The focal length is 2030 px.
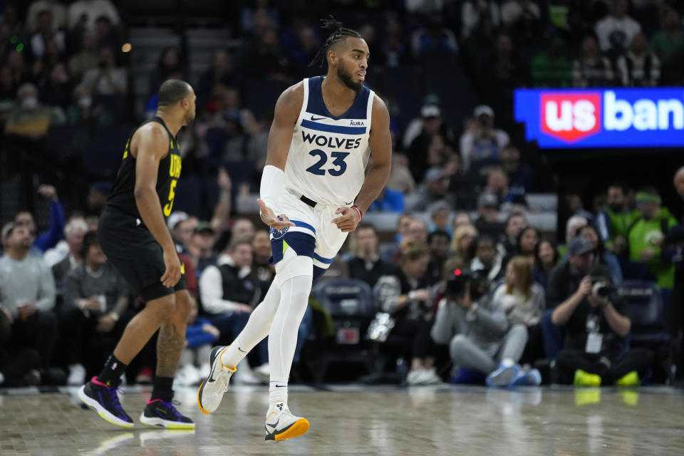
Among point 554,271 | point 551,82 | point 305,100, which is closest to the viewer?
point 305,100

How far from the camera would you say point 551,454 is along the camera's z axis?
377 inches

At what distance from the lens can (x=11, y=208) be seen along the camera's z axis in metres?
23.8

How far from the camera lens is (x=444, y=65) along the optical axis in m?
30.0

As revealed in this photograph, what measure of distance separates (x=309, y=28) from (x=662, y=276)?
10.1 meters

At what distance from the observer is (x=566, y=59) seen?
2941 cm

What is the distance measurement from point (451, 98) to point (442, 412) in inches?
663

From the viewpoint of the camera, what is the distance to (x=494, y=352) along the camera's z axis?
59.9 feet

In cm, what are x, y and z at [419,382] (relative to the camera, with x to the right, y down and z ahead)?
(68, 136, 1789)

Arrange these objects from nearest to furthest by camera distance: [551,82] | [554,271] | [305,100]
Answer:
[305,100] < [554,271] < [551,82]

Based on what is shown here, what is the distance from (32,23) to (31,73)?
1814 mm

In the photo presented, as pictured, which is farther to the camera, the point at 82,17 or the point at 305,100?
the point at 82,17

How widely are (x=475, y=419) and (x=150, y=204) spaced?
8.56 feet

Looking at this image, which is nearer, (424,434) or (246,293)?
(424,434)

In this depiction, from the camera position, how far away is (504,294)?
1887cm

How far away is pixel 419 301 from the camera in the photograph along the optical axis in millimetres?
19203

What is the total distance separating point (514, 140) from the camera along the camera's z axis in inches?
1081

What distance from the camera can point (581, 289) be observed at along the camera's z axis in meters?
17.5

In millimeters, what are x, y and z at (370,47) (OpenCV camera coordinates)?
(396, -2542, 28516)

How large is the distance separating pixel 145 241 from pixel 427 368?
727 centimetres

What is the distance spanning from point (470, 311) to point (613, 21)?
13.7 metres

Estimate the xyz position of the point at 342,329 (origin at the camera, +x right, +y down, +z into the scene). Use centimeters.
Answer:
(0, 96, 1914)

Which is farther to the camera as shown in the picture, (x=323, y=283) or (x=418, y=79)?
(x=418, y=79)
